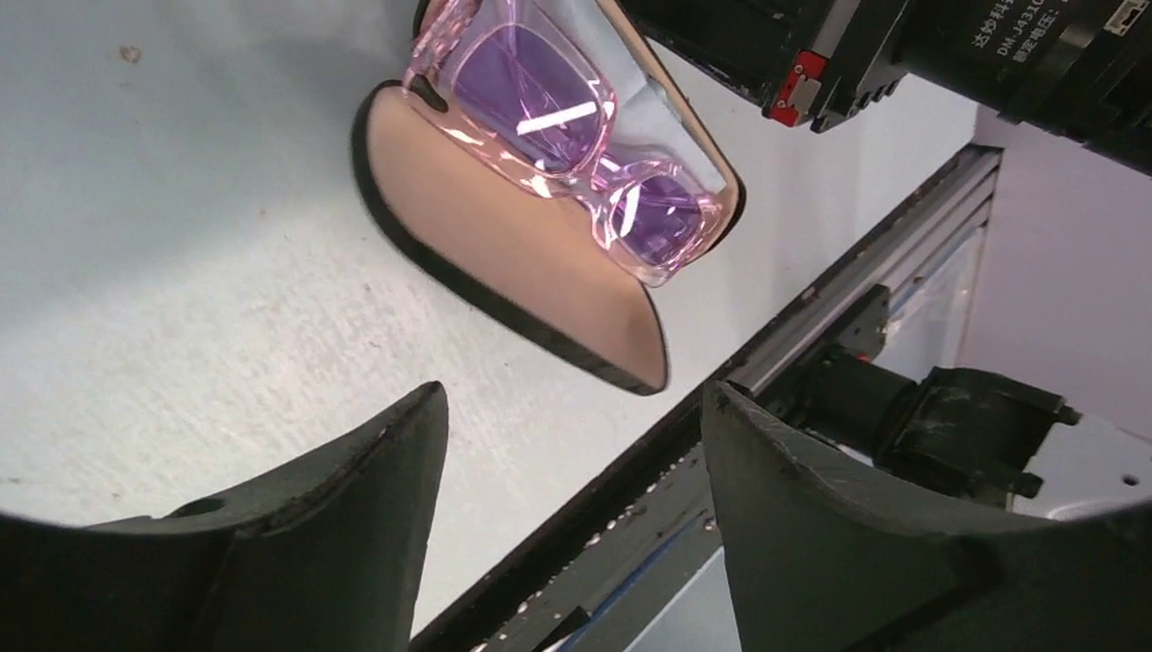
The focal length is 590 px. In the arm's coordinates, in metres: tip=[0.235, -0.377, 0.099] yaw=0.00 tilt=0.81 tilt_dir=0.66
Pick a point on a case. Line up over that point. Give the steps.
Case: pixel (501, 243)
Where the gripper would land: (416, 300)
Gap right in the image ≈ 0.038 m
Gap up in the image ≈ 0.015 m
Image right, in the arm's axes = (cos(yaw), sin(yaw)) = (cos(0.00), sin(0.00)) = (1.000, 0.000)
Image up, in the arm's axes = (-sin(yaw), cos(yaw)) = (0.000, 1.000)
Move = gap right · image right + gap up · image up = 0.038 · (1.000, 0.000) + 0.015 · (0.000, 1.000) = (0.038, 0.015) m
New position = tip + move = (0.235, -0.377) + (0.038, 0.015) = (0.273, -0.362) m
Length of the move = √(0.038² + 0.015²) = 0.041 m
Lined up already (within 0.02 m)? 0.041 ≥ 0.02, so no
